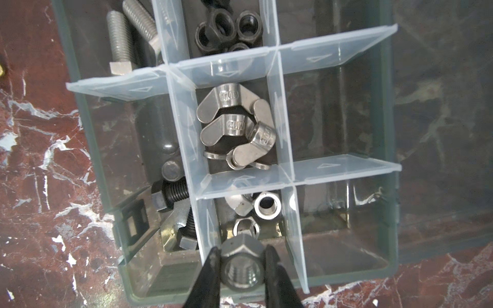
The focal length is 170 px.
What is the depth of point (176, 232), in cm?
17.0
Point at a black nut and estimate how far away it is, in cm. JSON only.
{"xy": [221, 28], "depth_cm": 13.3}
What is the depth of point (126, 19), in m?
0.135
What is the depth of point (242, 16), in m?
0.133
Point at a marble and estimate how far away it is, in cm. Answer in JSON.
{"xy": [59, 251], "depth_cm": 17.9}
